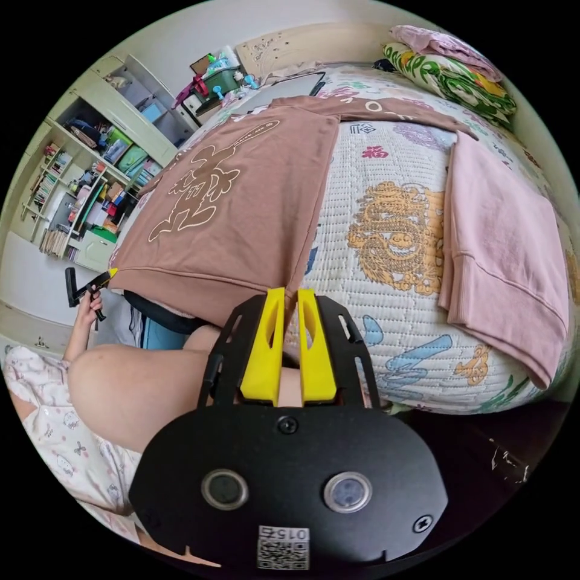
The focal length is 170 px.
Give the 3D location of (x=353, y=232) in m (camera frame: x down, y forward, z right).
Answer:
(-0.084, 0.209, 0.084)

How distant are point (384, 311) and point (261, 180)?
0.288 meters

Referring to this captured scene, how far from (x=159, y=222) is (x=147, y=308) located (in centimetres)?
24.1

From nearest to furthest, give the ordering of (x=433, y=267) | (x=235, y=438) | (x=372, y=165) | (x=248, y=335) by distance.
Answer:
(x=235, y=438) → (x=248, y=335) → (x=433, y=267) → (x=372, y=165)

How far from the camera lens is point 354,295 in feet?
0.626

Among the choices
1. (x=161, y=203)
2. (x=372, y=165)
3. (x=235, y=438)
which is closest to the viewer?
(x=235, y=438)

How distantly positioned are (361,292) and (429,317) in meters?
0.088

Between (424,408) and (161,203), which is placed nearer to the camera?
(424,408)

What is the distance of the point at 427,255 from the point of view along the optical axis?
6.71 inches

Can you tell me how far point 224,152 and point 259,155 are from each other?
157 millimetres

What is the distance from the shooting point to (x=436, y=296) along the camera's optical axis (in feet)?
0.515

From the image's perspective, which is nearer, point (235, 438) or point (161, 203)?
point (235, 438)

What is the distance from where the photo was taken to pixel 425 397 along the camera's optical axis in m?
0.160

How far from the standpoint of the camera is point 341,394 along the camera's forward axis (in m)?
0.058

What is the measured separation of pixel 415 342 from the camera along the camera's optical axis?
159mm

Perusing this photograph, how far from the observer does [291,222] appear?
0.226 metres

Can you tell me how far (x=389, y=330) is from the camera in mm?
171

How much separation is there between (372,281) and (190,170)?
0.594 m

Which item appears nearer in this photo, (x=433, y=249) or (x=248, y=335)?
(x=248, y=335)

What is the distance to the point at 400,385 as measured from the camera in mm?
174

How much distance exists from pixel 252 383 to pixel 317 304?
0.202 ft

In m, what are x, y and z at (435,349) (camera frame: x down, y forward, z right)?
(0.062, 0.148, 0.168)

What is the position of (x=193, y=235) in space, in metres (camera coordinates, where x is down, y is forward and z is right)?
(-0.112, 0.281, -0.184)
